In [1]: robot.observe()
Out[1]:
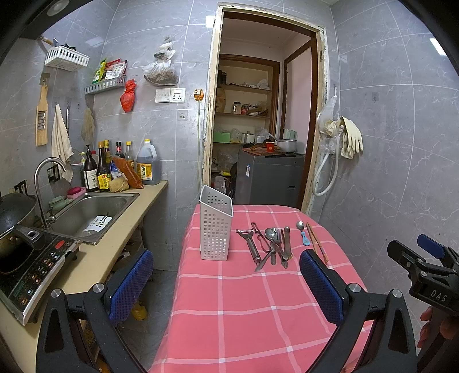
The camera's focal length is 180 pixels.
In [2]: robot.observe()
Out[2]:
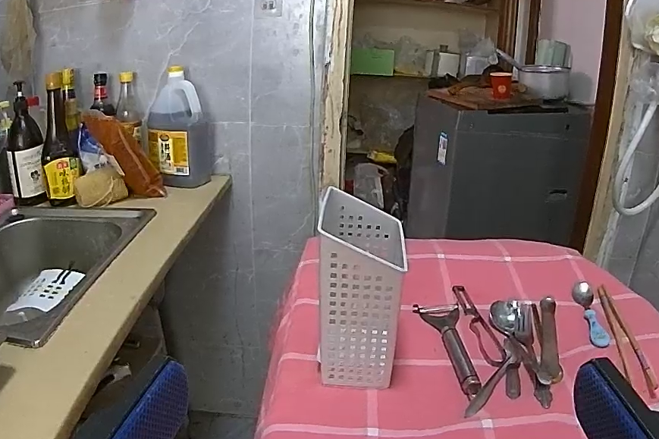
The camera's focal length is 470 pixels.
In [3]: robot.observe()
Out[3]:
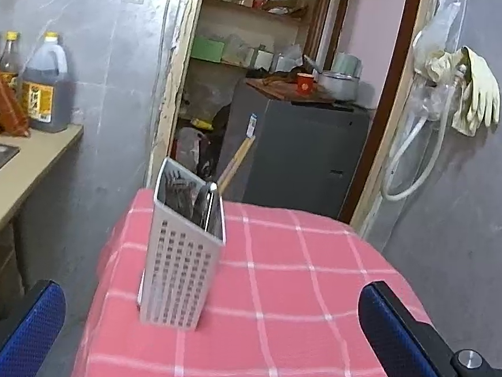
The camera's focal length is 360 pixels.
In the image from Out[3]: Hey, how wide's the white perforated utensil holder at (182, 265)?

Roughly 7.2 cm

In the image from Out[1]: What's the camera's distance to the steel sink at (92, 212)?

Roughly 72.2 cm

